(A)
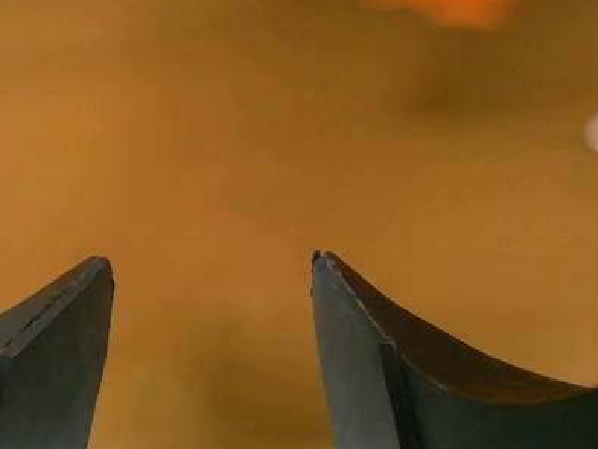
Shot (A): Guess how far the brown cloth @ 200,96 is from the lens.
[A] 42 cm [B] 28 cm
B
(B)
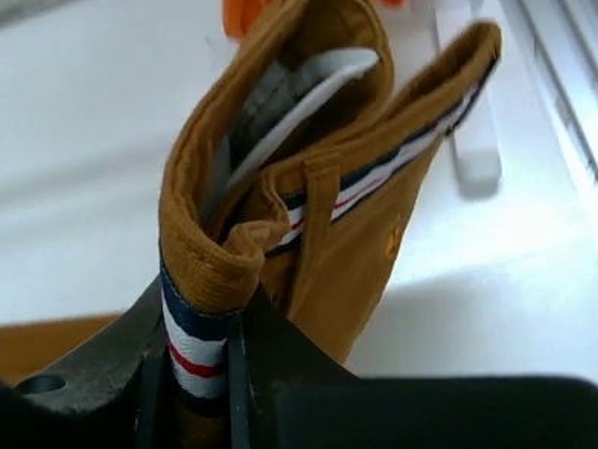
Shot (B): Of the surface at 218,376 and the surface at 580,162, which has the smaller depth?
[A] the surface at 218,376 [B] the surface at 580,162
A
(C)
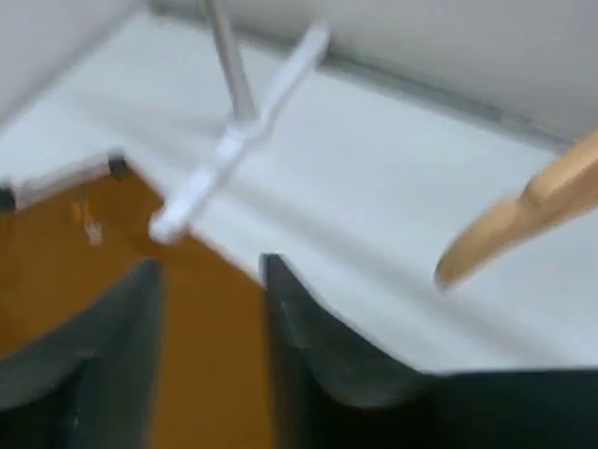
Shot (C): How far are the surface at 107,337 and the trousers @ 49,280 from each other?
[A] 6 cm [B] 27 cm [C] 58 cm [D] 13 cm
C
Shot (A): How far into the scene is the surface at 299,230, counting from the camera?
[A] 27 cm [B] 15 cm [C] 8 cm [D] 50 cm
A
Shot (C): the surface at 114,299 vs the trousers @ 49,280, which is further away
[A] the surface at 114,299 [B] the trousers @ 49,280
B
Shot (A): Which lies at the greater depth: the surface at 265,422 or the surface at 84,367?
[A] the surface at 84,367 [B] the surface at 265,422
B
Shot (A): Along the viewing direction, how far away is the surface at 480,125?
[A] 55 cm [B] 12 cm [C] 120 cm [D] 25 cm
D
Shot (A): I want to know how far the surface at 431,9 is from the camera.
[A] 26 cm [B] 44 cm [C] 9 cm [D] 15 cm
A
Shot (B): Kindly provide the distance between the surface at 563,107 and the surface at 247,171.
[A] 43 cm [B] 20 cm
A
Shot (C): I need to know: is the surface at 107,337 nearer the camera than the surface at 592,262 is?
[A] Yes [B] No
A
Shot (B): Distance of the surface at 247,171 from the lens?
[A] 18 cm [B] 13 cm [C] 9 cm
B
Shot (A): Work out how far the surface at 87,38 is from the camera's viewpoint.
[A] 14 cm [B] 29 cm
B
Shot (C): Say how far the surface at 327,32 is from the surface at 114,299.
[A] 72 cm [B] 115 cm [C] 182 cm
A
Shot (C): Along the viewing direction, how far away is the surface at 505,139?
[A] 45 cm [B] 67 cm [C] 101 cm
B
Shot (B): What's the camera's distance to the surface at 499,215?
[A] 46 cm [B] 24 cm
A
